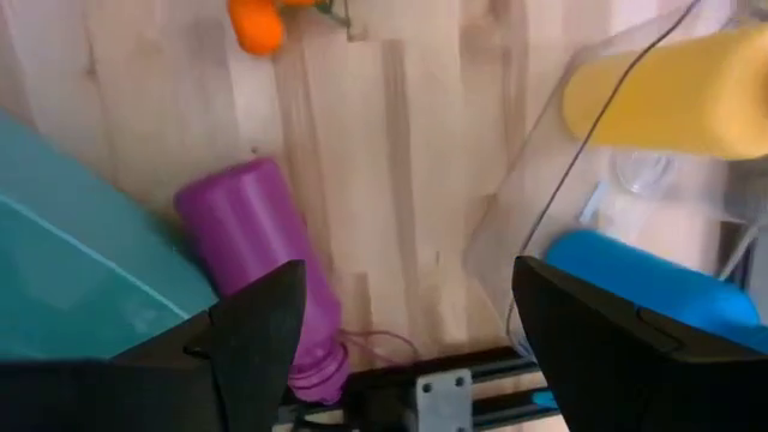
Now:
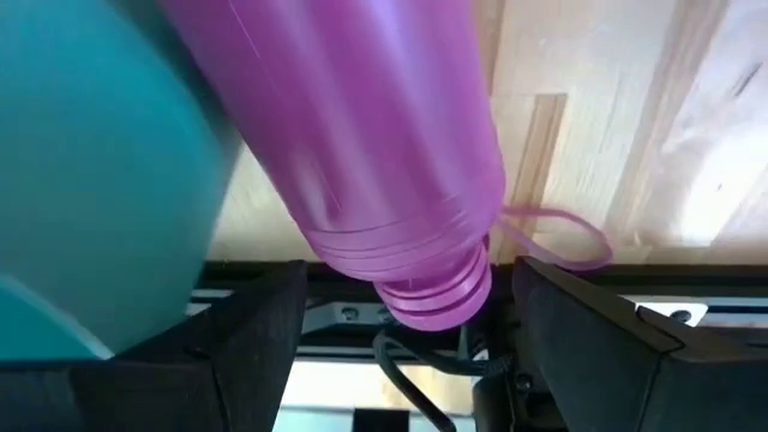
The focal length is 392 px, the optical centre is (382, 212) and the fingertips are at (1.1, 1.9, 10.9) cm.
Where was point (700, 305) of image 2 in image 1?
[467, 372]
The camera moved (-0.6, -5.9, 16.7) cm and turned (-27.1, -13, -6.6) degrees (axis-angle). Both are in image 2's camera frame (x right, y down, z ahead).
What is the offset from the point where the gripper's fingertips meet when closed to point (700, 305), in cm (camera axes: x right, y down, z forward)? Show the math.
Same point in image 1: (467, 372)
Lens distortion: small
Without the rotation = (467, 372) rotated by (27.1, 13, 6.6) degrees = (548, 196)
Disparity in x = 548 - 700 = -152 px
Pixels from centre = 548 - 382 = 166 px
Depth = (focal length * move right - pixels from centre * move ahead) / disparity = (392 * (-0.6) - 166 * 16.7) / (-152) = (-235.2 - 2772.2) / (-152) = -3007.4 / (-152) = 19.8 cm
Right of the camera ~ 16.3 cm
Down from the camera ~ 4.7 cm
From the fingertips = (right, down, depth) - fingertips = (16.3, 4.7, 19.8) - (1.1, 1.9, 10.9) = (15.2, 2.8, 8.9) cm
Between the fingers? no
